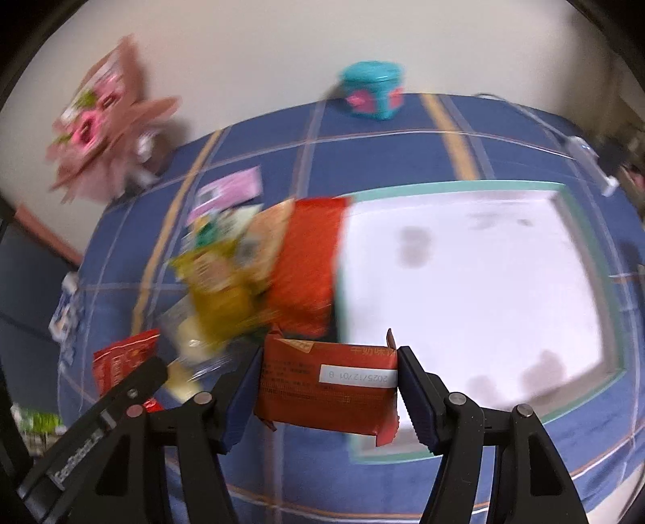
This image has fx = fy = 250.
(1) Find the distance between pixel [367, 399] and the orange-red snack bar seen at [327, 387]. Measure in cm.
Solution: 1.8
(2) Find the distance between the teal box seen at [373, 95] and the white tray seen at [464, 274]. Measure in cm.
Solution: 28.3
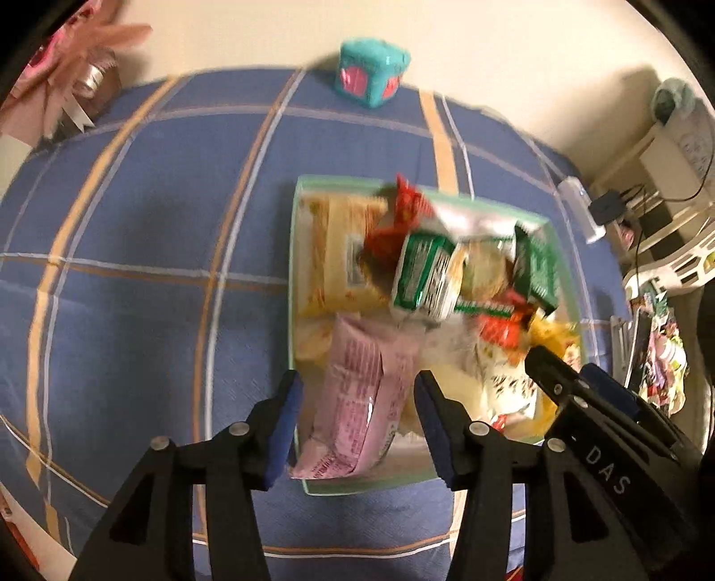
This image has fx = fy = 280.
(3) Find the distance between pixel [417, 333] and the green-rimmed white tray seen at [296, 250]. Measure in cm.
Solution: 10.3
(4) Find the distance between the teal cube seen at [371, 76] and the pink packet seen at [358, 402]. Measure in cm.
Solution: 36.0
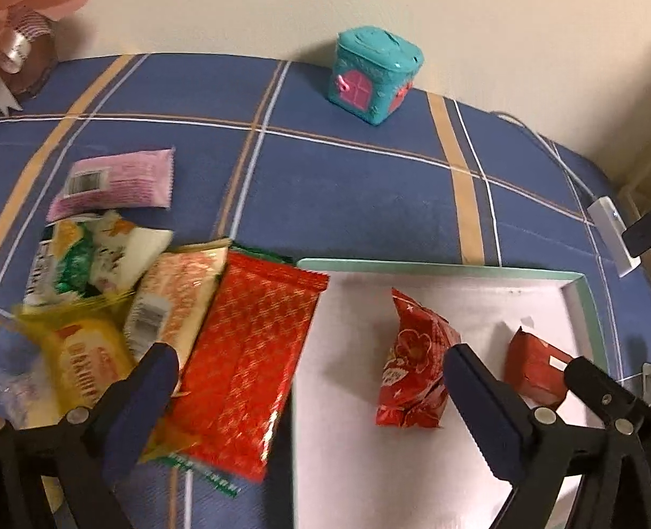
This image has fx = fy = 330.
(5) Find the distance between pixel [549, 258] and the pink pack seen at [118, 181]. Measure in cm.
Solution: 41.1
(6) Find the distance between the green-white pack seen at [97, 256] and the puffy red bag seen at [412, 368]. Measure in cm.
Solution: 21.9
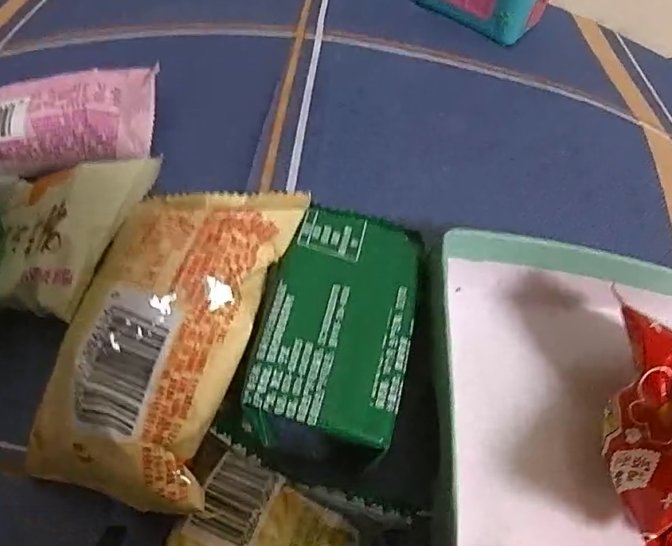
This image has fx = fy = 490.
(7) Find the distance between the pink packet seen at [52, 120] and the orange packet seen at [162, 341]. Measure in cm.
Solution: 11.2
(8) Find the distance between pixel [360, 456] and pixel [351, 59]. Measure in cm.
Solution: 19.7
